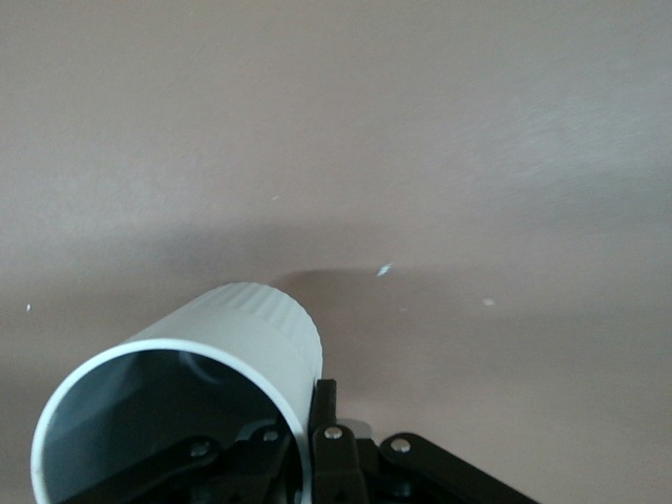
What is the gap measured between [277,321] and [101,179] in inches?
6.53

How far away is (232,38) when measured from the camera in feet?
0.753

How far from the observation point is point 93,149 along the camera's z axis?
24.3 centimetres

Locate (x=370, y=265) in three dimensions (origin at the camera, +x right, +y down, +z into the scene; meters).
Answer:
(0.019, 0.007, 0.240)

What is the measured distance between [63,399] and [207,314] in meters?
0.048

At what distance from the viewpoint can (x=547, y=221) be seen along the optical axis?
0.226 m

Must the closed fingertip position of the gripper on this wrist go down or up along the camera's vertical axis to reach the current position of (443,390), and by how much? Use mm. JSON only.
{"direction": "down", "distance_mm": 23}

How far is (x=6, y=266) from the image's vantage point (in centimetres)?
25.8

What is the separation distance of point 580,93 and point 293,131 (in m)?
0.157

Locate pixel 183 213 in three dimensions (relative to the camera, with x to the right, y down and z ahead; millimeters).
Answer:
(-94, -24, 246)

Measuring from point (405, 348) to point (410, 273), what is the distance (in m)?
0.046

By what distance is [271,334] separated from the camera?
14.2cm

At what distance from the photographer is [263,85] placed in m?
0.233

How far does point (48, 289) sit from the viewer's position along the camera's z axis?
10.17 inches

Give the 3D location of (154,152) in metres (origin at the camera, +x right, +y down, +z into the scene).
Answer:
(-0.109, -0.060, 0.240)

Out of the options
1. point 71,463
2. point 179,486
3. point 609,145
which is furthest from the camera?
point 609,145

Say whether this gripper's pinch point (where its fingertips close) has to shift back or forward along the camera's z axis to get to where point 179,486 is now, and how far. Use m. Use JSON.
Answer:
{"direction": "back", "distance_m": 0.065}

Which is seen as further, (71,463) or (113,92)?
(113,92)

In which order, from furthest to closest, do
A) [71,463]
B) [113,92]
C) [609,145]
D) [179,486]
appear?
[113,92] → [609,145] → [71,463] → [179,486]

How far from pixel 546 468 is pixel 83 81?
0.362 m

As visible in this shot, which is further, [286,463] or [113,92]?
[113,92]

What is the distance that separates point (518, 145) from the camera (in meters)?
0.222

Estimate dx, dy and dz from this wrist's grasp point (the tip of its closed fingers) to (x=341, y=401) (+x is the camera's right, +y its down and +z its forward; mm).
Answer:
(13, 31, 85)

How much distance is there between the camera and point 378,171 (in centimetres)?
23.2

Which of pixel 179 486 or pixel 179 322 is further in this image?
pixel 179 322

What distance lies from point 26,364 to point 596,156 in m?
0.372

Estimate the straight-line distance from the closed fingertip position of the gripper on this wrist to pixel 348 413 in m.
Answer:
0.096
